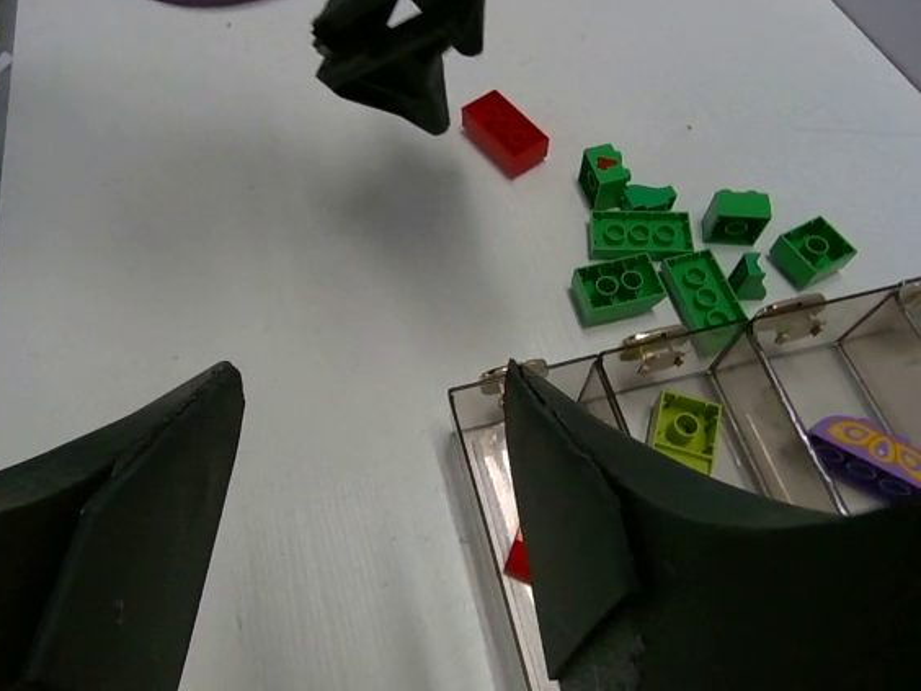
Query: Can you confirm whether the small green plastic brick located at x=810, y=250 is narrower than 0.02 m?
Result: no
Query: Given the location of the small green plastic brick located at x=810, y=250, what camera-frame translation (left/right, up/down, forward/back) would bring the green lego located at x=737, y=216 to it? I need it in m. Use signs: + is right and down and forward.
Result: 0.042, 0.022, -0.007
